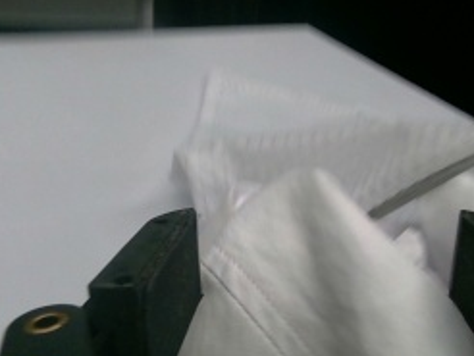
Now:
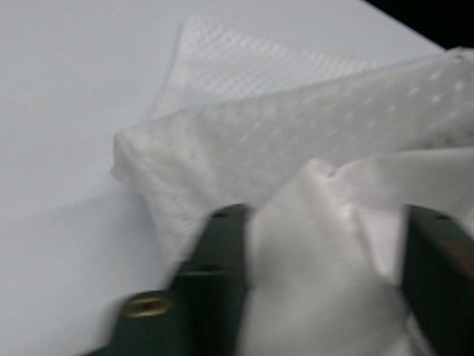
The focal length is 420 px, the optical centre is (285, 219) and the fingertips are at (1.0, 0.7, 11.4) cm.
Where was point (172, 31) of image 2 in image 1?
[199, 83]
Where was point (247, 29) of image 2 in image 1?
[261, 82]
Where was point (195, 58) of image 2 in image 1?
[219, 102]
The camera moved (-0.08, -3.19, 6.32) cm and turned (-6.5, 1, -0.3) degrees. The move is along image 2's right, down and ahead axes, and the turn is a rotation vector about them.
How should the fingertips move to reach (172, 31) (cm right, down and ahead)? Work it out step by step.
Same point in image 1: (199, 83)
Lens distortion: small, but the shift is too small to rely on once the turn is undone
Depth by eye ~ 28.9 cm
Right of the camera ~ -7.8 cm
Down from the camera ~ -13.1 cm
Offset = (right, down, depth) - fingertips = (-7.8, -13.1, 28.9) - (1.0, 0.7, 11.4) = (-8.8, -13.8, 17.5) cm
Between the fingers? no
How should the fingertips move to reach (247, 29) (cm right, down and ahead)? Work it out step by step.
Same point in image 1: (261, 82)
Lens distortion: small
Corrected for the turn = (261, 82) rotated by (6.5, -1, 0.3) degrees = (253, 27)
Disparity in x = 253 - 247 = 6 px, too small to triangulate
Depth by eye ~ 31.9 cm
Right of the camera ~ -2.9 cm
Down from the camera ~ -14.6 cm
Offset = (right, down, depth) - fingertips = (-2.9, -14.6, 31.9) - (1.0, 0.7, 11.4) = (-3.9, -15.3, 20.5) cm
Between the fingers? no
